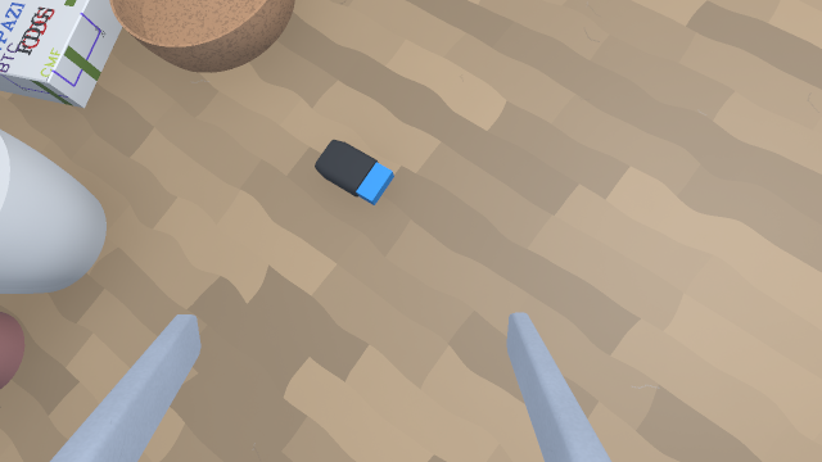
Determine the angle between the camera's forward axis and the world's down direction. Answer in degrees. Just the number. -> 18
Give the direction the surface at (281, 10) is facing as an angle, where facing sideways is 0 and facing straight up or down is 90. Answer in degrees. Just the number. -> 9
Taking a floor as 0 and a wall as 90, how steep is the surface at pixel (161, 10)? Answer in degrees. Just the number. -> 0
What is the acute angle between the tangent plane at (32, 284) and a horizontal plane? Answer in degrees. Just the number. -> 81
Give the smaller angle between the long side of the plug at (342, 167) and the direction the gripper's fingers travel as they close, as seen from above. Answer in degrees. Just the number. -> 34
